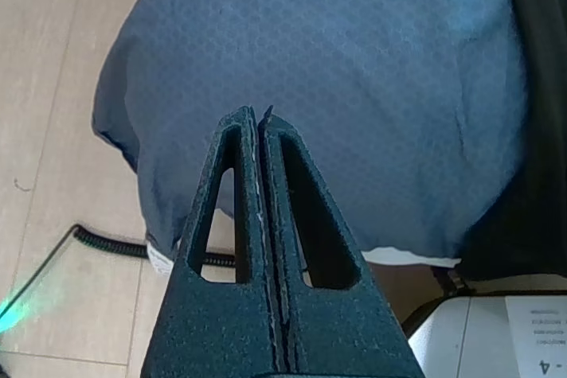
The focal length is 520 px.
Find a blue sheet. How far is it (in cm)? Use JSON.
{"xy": [324, 12], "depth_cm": 30.8}
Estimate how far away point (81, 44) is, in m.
1.073
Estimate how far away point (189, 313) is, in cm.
7.7
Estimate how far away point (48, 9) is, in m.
1.111
